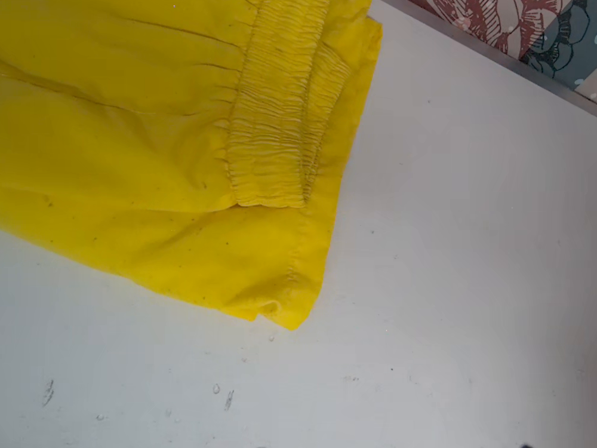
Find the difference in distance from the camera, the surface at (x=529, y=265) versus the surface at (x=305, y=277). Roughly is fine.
The surface at (x=529, y=265) sits 5cm further back.

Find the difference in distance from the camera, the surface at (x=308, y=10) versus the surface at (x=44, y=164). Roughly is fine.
The surface at (x=308, y=10) sits 6cm further back.

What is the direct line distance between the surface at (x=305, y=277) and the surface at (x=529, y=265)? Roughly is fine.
Approximately 22cm.

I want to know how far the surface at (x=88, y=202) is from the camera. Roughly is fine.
Its depth is about 27cm.

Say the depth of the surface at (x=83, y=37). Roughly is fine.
29cm.

